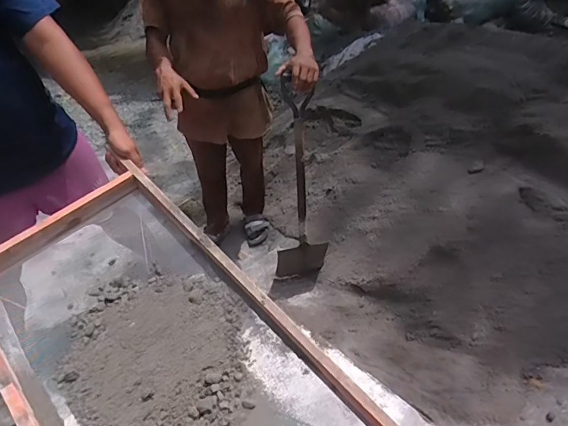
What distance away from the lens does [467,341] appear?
5.438 feet

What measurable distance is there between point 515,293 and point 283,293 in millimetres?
984

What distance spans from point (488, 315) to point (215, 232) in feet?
4.292

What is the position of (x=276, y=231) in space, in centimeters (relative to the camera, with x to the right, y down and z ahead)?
(-4.1, 9.8, 216.7)

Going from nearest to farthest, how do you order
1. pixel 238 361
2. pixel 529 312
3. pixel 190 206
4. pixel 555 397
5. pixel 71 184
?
pixel 238 361 → pixel 71 184 → pixel 555 397 → pixel 529 312 → pixel 190 206

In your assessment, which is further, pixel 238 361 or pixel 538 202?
pixel 538 202

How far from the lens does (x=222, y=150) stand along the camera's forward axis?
70.57 inches

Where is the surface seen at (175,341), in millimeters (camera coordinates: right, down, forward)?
(-216, 254, 823)

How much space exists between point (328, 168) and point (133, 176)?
125.0 centimetres

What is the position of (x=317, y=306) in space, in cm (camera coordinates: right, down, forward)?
(14.9, 41.5, 185.1)

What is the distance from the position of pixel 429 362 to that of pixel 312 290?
1.905ft

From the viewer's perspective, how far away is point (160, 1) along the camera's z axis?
1.391 metres

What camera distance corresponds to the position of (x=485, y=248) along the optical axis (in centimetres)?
169.2

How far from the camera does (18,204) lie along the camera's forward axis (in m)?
1.264

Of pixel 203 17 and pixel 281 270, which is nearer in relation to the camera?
pixel 203 17

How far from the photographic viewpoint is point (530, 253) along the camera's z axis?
169.9 centimetres

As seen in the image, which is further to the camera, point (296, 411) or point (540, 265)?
point (540, 265)

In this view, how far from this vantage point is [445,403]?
4.970 feet

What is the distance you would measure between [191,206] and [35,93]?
1277mm

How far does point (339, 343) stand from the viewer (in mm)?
1698

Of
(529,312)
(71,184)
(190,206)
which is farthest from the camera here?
(190,206)

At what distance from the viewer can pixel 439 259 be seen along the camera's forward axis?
5.691ft

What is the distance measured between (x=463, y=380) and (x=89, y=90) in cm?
159.2
